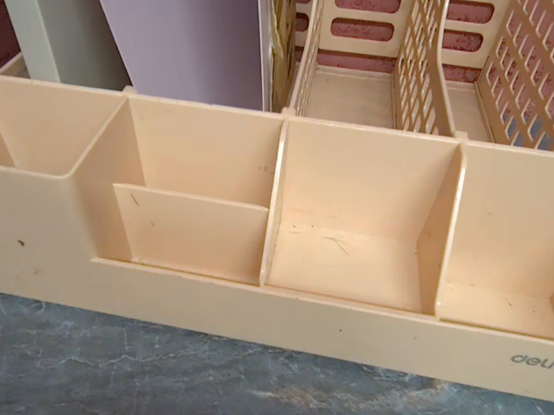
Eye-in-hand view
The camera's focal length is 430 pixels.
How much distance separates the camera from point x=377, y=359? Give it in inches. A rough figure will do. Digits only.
8
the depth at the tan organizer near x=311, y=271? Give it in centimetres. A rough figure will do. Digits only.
23
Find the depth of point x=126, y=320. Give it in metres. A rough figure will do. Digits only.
0.23
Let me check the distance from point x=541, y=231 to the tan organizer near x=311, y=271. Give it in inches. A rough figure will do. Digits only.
5
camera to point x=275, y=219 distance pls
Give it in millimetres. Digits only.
210
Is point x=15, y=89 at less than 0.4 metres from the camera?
Yes
